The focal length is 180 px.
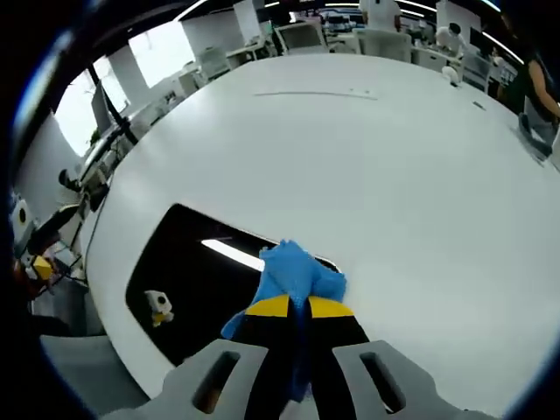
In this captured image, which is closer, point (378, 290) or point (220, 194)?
point (378, 290)

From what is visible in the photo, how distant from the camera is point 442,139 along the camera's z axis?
0.20 metres

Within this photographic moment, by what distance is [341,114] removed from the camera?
0.26 meters

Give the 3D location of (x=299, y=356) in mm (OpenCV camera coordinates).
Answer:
(5, 82, 83)

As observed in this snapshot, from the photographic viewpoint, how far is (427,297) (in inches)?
4.25

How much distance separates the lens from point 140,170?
31.9 centimetres

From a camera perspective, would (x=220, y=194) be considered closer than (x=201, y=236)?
No

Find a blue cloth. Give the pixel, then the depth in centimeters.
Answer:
[294,271], 11.4 centimeters

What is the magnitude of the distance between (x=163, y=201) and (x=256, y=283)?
0.20 metres

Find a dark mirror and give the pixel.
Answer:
[188,280]

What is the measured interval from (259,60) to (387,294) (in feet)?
3.75

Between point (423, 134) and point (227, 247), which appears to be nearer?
point (227, 247)

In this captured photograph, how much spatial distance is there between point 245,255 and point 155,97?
521.2 cm

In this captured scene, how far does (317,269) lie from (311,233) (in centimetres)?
4.7

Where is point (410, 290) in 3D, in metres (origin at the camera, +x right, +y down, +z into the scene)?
(0.095, 0.060, 0.115)

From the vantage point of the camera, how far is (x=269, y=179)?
0.20m

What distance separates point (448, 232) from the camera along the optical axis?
0.427 ft

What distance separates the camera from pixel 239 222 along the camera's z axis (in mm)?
181

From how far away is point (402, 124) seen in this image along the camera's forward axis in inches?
8.86
